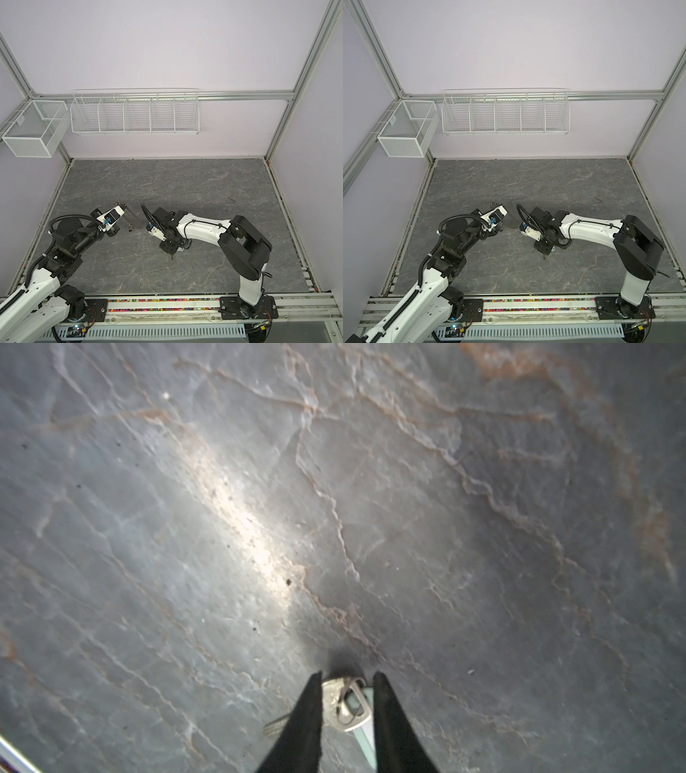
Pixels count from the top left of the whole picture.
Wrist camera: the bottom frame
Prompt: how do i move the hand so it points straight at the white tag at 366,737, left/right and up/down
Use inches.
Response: Right: 0.4 inches and down: 1.5 inches

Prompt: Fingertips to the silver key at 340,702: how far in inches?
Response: 0.6 inches

